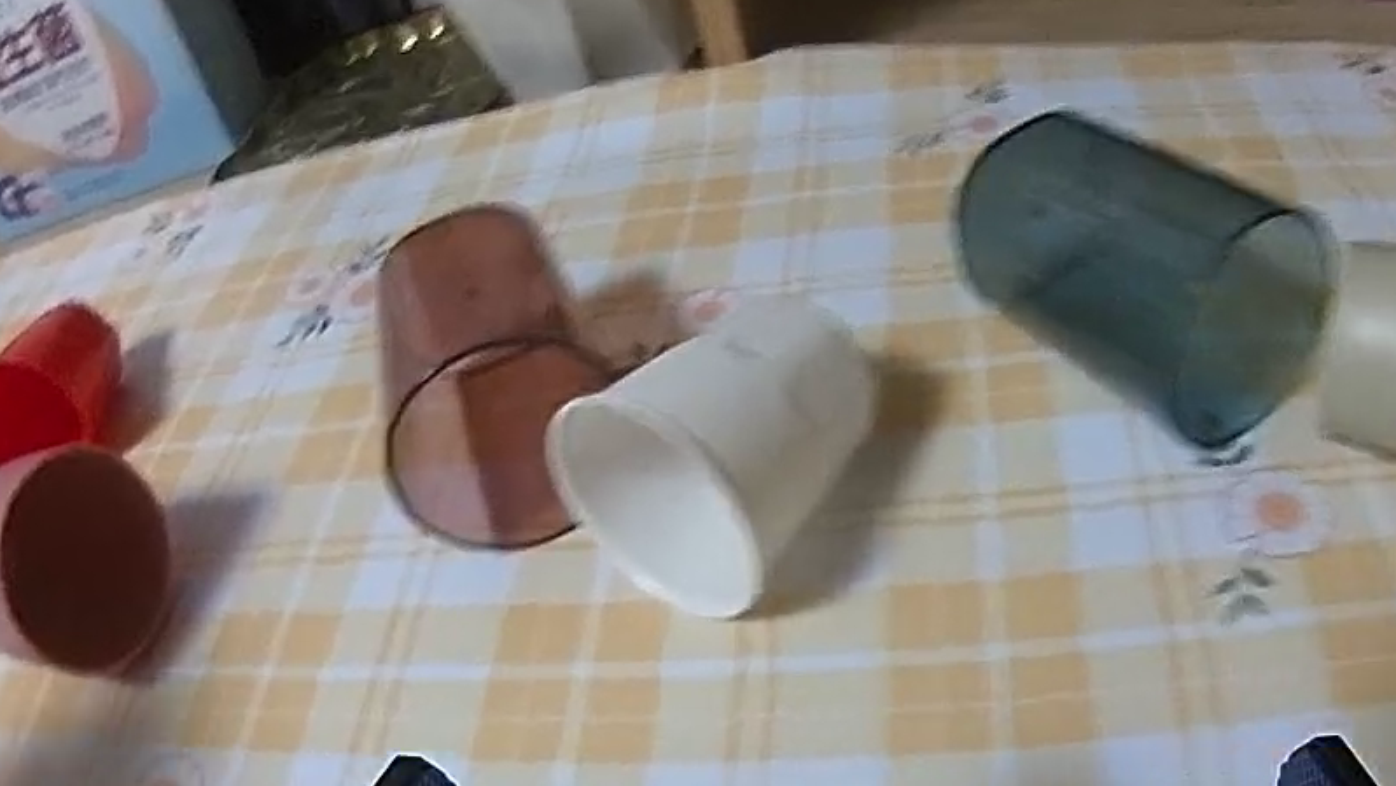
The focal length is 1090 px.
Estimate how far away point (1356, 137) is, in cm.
39.2
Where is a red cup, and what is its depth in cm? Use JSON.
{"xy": [55, 562], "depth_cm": 27.4}
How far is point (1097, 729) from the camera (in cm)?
23.9
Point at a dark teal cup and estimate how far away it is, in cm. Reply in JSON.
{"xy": [1183, 286], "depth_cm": 25.1}
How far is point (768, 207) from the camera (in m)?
0.40
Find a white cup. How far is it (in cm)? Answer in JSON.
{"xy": [774, 414], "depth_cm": 25.4}
